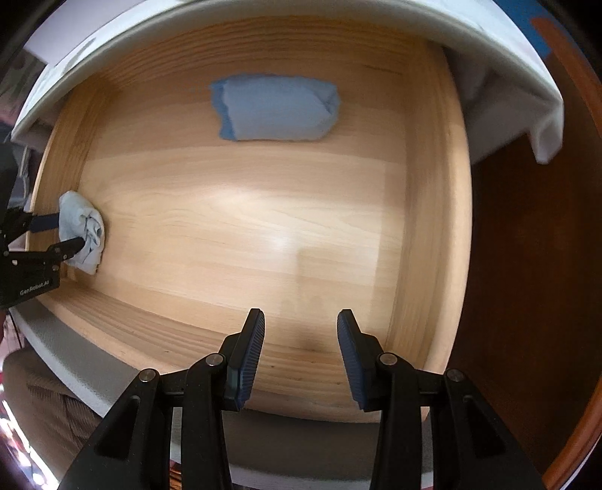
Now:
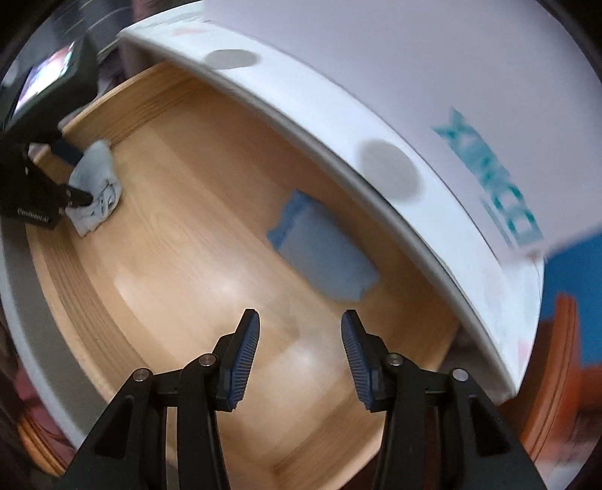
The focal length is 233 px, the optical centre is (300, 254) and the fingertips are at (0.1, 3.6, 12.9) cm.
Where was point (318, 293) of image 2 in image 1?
[300, 144]
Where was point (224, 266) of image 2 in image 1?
[204, 187]
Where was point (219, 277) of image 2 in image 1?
[205, 200]
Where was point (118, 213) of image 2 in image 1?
[110, 232]
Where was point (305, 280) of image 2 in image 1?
[279, 142]
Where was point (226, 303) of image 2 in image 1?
[225, 214]
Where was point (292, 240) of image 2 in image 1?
[238, 117]
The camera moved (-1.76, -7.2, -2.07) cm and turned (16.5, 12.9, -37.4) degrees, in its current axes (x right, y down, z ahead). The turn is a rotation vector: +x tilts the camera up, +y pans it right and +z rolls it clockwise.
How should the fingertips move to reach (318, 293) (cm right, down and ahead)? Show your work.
Same point in image 1: (300, 144)
Lens distortion: too large to triangulate
Depth: about 21.7 cm
Right of the camera = (x - centre x) * depth / focal length = (318 - 300) * 21.7 / 233 = 1.7 cm
Down from the camera = (y - centre y) * depth / focal length = (293 - 254) * 21.7 / 233 = 3.6 cm
From the fingertips = (right, down, depth) - fingertips = (1.7, 3.6, 21.7) - (0.1, 3.6, 12.9) = (1.6, 0.0, 8.8) cm
Between the fingers? no
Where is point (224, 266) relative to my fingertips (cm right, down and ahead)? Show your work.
Same point in image 1: (204, 187)
Lens distortion: too large to triangulate
Depth: about 20.4 cm
Right of the camera: about -6.9 cm
Down from the camera: about 1.1 cm
From the fingertips = (right, down, depth) - fingertips = (-6.9, 1.1, 20.4) - (0.1, 3.6, 12.9) = (-7.0, -2.5, 7.5) cm
Between the fingers? no
